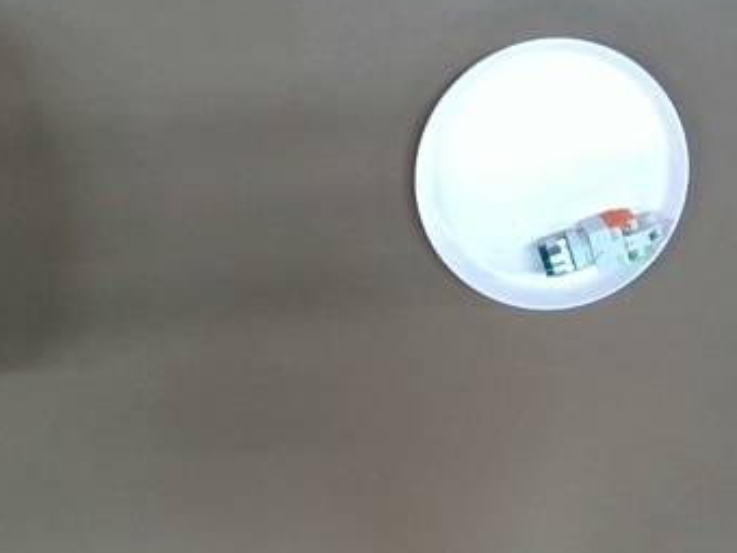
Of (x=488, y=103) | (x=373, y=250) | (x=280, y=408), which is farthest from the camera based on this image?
(x=280, y=408)

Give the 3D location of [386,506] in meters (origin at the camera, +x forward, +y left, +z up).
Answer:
(0.664, -0.016, -0.183)

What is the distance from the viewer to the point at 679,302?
598mm

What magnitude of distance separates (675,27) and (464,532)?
412 mm

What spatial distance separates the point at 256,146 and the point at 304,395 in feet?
0.620

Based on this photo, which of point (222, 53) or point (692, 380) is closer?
point (222, 53)

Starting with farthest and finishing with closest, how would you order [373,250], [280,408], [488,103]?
[280,408] → [373,250] → [488,103]

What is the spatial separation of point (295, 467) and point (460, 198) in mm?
247

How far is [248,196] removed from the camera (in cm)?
59.4

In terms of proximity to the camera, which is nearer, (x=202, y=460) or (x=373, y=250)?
(x=373, y=250)

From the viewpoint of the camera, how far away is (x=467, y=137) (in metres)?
0.567

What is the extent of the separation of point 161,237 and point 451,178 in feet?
0.684

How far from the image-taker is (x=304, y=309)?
617mm

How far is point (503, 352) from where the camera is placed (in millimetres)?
618

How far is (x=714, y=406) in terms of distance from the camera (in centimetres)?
62.1

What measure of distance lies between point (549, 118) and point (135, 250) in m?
0.304

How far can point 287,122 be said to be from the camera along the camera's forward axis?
0.577 meters

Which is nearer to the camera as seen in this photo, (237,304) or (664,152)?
(664,152)

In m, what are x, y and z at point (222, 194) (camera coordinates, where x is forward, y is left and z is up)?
(0.595, 0.100, 0.057)

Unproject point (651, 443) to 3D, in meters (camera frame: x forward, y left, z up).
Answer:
(0.634, -0.221, -0.130)

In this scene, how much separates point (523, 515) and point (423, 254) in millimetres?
231

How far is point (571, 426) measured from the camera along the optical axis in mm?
633

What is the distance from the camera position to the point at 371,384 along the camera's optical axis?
63.2 cm
